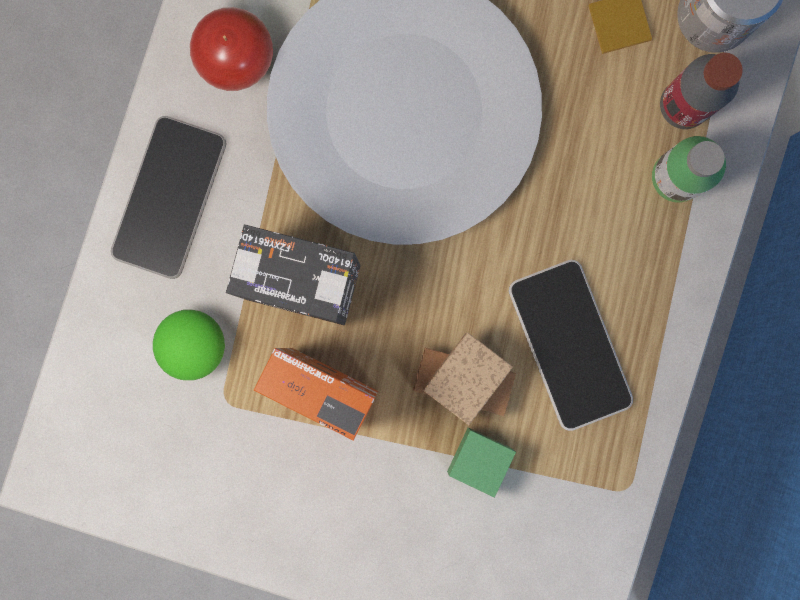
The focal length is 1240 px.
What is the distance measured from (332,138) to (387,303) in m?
0.168

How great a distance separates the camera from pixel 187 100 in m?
1.198

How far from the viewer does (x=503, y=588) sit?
1179 millimetres

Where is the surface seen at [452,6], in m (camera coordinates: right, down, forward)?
(0.050, -0.282, 1.185)

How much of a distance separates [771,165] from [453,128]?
2.971 ft

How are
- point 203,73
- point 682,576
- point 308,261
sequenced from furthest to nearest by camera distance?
point 682,576 → point 203,73 → point 308,261

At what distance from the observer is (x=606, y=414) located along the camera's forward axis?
1177mm

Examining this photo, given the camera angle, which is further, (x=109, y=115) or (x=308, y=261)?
(x=109, y=115)

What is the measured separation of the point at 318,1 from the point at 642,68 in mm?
319

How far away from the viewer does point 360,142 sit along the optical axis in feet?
3.911

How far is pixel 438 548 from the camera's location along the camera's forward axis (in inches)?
46.48

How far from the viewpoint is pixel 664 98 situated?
1.177 m

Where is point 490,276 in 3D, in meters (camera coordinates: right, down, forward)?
(0.087, -0.023, 1.191)

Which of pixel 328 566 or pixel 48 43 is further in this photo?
pixel 48 43

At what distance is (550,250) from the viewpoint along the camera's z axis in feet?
3.910

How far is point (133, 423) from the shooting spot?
46.66 inches

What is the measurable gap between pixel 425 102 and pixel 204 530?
46.3cm

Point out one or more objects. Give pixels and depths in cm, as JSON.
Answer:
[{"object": "box", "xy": [294, 274], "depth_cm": 103.4}]
